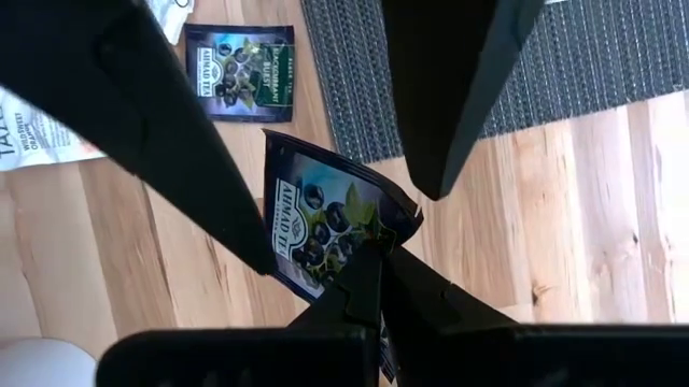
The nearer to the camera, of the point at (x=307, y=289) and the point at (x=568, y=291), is the point at (x=307, y=289).
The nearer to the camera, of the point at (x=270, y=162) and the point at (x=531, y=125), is the point at (x=270, y=162).
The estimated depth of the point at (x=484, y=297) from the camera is 26.1 cm.
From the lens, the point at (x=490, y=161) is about 25.4 cm away.
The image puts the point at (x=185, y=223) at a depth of 24.7 cm.
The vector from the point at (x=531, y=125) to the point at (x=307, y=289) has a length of 21.1 cm.
